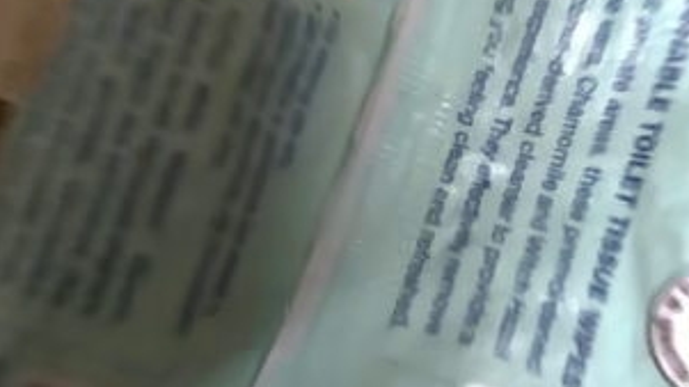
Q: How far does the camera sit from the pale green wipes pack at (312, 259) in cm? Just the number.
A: 6.1
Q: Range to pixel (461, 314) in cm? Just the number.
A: 6.2
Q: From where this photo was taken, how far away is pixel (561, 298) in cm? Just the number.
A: 6.3
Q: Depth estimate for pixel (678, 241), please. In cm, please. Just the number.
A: 6.4
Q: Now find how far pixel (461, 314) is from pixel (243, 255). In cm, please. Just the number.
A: 1.8
